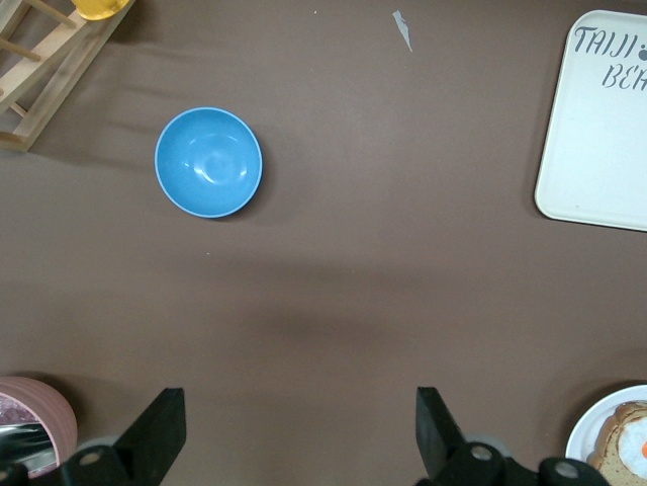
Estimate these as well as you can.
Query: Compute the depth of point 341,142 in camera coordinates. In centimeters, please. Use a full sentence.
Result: Point 341,142 lies at roughly 53 cm from the camera.
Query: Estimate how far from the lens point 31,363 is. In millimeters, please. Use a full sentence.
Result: Point 31,363 lies at roughly 586 mm from the camera.
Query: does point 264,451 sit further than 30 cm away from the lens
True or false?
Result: True
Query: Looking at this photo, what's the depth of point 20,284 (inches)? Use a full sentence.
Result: Point 20,284 is at a depth of 22 in.
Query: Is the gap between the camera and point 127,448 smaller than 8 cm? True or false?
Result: False
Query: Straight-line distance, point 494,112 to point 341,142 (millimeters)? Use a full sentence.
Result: The distance from point 494,112 to point 341,142 is 208 mm.
